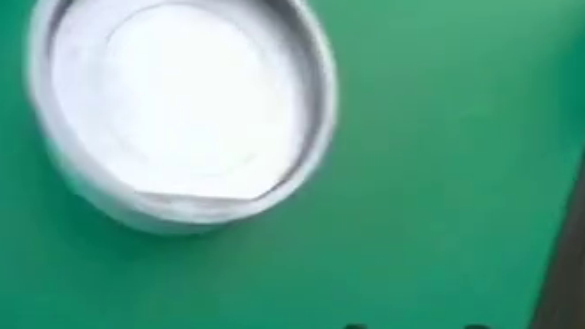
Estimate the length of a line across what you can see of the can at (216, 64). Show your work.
Actual span: about 6.4 cm
Endpoints: (39, 124), (322, 29)
Apparent span = sqrt((322 - 39)^2 + (124 - 29)^2) = 299 px
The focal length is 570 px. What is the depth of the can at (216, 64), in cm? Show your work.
Depth = focal length * actual span / apparent span = 570 * 6.4 / 299 = 12.2 cm
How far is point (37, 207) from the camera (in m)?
0.137
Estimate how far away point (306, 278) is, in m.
0.169
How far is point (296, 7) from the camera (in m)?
0.131
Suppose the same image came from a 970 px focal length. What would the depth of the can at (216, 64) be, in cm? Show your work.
Depth = focal length * actual span / apparent span = 970 * 6.4 / 299 = 20.8 cm
